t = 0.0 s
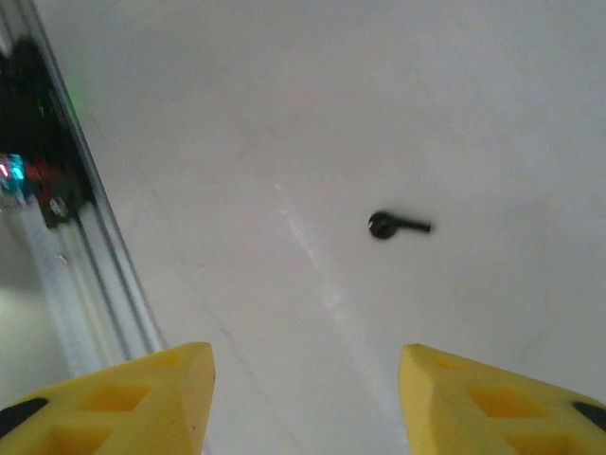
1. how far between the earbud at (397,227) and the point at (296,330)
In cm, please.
9.3cm.
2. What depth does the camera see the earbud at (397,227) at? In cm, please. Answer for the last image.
20.2cm.
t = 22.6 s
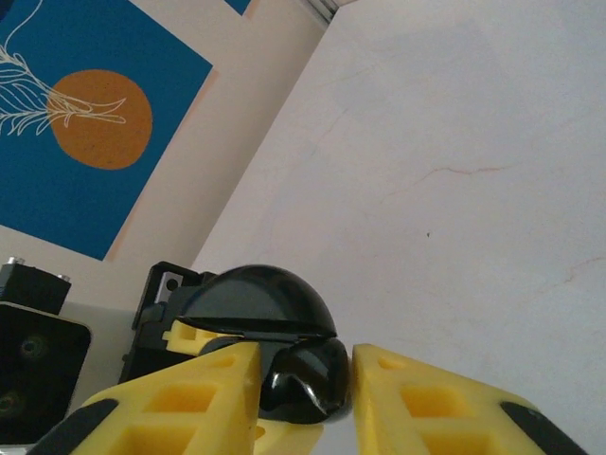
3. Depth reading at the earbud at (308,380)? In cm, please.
9.1cm.
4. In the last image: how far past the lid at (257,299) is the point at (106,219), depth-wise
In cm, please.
56.4cm.
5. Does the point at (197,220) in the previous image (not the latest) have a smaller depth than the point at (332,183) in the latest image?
Yes.
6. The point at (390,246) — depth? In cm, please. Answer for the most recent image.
36.7cm.
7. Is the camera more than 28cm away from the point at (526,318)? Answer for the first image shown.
No.
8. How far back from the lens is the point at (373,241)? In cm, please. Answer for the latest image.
38.7cm.
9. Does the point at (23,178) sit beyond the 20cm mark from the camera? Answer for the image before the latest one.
Yes.
